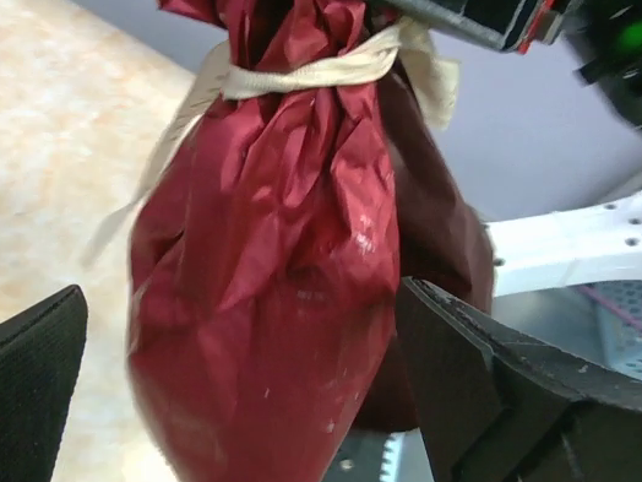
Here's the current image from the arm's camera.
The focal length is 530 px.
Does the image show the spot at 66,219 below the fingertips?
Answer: no
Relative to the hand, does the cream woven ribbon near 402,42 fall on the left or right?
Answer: right
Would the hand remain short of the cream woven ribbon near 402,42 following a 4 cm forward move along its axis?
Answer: yes
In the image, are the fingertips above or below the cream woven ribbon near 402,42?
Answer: below
